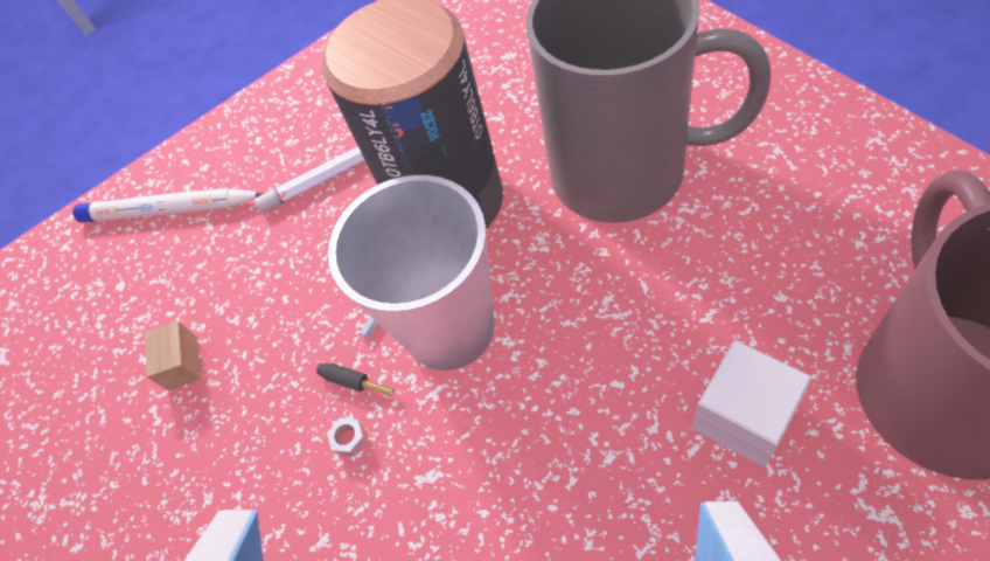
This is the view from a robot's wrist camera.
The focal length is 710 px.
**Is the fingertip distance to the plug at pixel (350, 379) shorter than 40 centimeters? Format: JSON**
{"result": true}

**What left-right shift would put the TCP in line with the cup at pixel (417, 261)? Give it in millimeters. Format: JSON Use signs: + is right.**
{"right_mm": -31}

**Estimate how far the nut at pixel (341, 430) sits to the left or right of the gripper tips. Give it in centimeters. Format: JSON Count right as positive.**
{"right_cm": -6.9}

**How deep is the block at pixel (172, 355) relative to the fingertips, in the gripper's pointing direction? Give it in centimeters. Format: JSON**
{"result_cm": 23.8}

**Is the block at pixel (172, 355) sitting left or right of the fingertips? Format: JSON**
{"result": "left"}

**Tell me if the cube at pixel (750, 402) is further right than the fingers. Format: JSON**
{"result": true}

